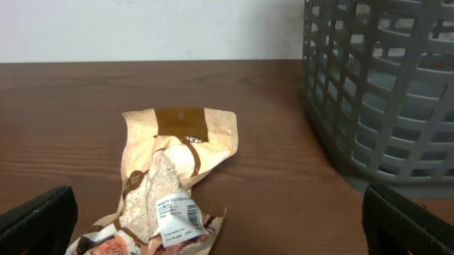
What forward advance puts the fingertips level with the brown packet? 21.7 centimeters forward.
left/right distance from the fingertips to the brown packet From here, 2.4 centimeters to the left.
